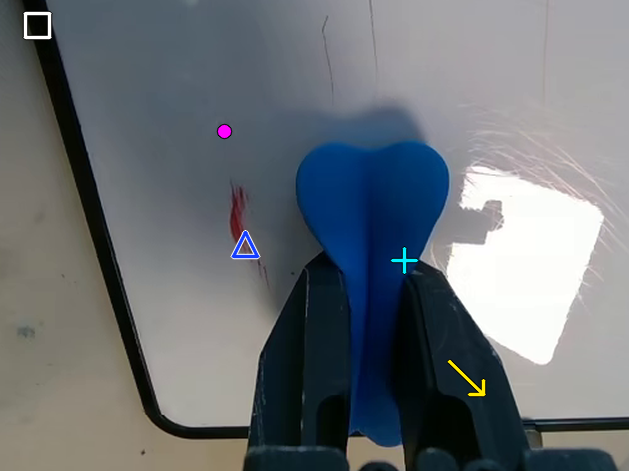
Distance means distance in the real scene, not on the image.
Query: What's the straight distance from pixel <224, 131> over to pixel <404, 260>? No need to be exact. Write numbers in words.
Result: Five centimetres
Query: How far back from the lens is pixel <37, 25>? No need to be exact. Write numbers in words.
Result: Eleven centimetres
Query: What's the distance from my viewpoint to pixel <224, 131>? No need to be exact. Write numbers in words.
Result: Twelve centimetres
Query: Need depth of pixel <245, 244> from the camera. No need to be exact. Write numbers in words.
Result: Thirteen centimetres
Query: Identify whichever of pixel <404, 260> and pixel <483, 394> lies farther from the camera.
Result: Pixel <404, 260>
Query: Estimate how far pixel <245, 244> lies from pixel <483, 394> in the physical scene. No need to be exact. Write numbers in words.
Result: Eight centimetres
